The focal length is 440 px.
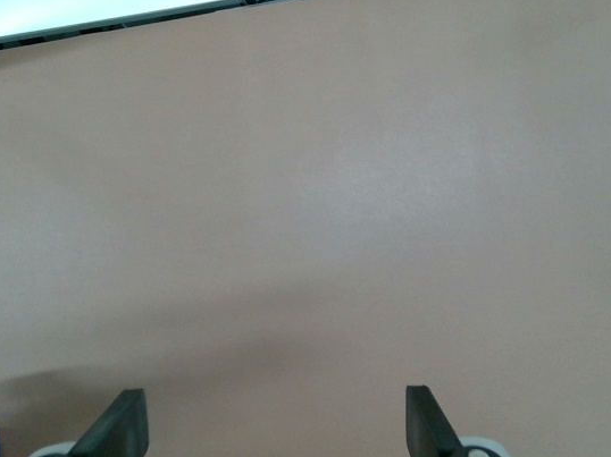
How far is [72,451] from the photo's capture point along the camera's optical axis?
11.4 centimetres

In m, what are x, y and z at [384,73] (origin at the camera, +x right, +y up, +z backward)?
(0.112, 0.220, -0.622)

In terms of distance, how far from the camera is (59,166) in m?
0.644

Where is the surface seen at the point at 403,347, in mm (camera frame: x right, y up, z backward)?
(142, -173, -634)

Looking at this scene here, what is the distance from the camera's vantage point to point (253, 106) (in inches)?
24.83

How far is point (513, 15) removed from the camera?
24.05 inches

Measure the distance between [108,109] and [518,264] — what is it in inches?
24.91

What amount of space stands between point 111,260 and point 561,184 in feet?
2.154

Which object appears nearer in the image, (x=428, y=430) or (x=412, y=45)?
(x=428, y=430)

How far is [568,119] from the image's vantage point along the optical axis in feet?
2.008

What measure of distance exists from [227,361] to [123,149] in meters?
0.346

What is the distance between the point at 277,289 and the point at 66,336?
0.325m

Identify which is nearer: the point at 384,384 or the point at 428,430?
the point at 428,430

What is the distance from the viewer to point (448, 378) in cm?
63.1

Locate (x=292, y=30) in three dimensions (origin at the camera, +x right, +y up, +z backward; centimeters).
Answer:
(-1.9, 28.3, -62.6)

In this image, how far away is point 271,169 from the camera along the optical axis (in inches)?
24.94

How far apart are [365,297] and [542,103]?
370 mm

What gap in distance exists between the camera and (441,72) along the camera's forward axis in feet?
2.028

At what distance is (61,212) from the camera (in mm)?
646

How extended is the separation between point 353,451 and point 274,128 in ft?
1.595

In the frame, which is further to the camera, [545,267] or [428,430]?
[545,267]
